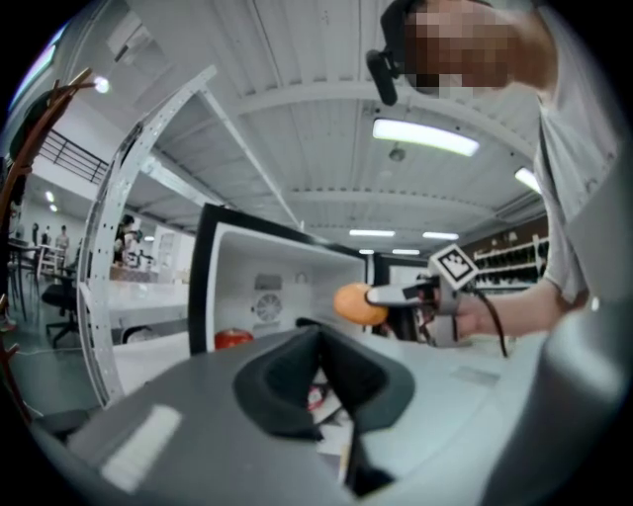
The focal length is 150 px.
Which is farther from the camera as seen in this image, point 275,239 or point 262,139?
point 262,139

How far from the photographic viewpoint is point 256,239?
213 mm

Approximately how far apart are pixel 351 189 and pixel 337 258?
2658mm

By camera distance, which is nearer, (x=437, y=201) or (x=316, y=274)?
(x=316, y=274)

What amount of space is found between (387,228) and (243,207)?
3.961 m

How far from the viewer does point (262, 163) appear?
5.791 feet

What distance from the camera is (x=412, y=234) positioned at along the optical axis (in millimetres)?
4339

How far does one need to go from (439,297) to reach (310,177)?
8.602 ft

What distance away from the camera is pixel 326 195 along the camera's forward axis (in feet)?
9.038

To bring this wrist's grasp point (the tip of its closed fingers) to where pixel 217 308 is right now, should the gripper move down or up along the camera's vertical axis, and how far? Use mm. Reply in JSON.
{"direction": "down", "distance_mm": 85}

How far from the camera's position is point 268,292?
419 millimetres

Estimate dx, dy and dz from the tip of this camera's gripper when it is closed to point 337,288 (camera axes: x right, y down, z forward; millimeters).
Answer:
(57, 60, 352)

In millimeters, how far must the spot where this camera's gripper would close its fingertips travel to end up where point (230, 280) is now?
328

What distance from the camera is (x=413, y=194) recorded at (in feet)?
8.293

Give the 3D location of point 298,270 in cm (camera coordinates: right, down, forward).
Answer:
(-6.4, 6.1, 50.1)

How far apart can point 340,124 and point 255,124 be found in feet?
3.252

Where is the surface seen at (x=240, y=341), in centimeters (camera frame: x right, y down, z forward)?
(-12.6, 14.7, 20.9)

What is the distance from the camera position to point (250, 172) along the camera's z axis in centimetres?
88.1

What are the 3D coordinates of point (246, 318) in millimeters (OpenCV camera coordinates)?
(-190, 180, 362)

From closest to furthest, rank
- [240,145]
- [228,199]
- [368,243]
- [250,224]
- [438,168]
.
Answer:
[250,224] → [240,145] → [228,199] → [438,168] → [368,243]

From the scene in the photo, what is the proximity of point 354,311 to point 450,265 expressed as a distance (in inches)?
6.66

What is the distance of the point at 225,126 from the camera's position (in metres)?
0.506

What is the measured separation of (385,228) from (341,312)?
447.3 cm

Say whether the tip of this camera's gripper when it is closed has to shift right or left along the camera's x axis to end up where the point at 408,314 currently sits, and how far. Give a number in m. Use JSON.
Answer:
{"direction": "right", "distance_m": 0.155}

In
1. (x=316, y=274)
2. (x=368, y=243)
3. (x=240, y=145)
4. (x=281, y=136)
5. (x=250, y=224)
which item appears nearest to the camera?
(x=250, y=224)

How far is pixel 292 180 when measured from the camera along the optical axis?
247.5cm

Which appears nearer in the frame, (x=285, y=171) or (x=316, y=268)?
(x=316, y=268)
